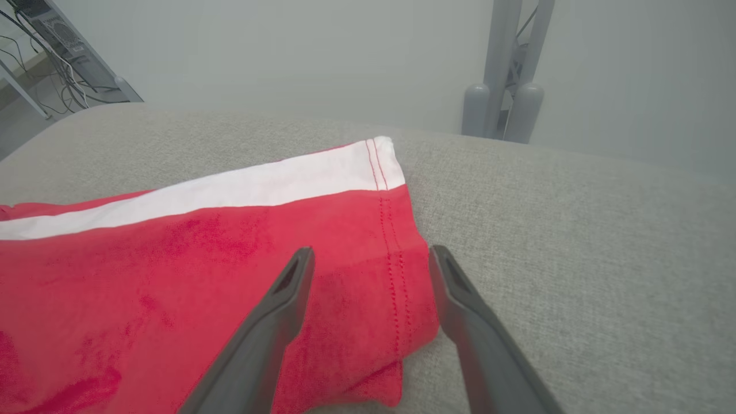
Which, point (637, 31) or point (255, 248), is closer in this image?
point (255, 248)

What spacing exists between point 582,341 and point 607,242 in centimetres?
5.3

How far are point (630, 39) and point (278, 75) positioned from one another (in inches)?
22.02

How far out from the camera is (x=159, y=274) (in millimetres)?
153

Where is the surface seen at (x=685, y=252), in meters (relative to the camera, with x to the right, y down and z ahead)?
(0.146, 0.011, 0.123)

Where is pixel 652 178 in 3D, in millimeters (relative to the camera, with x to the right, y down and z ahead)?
(161, -29, 154)

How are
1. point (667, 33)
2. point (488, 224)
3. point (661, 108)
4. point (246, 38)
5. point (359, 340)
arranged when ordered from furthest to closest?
point (246, 38) → point (661, 108) → point (667, 33) → point (488, 224) → point (359, 340)

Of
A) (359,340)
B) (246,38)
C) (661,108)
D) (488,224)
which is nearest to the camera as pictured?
(359,340)

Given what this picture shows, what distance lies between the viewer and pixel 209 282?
0.15m

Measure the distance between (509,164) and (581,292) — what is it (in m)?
0.09

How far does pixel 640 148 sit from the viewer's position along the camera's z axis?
0.42m

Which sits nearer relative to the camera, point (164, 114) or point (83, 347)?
point (83, 347)

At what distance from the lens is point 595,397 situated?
0.326ft

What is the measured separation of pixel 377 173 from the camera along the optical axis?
17.5 cm

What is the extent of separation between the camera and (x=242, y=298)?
140 millimetres

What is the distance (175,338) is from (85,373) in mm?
43

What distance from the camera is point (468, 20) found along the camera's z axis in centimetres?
37.2

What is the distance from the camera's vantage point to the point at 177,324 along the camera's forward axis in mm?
135

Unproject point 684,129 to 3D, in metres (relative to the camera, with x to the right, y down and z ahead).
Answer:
(0.445, -0.141, 0.374)

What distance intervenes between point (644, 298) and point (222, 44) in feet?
2.35

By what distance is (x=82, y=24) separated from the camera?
62.8 centimetres

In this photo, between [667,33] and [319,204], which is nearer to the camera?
[319,204]

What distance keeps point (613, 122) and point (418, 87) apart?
299 millimetres
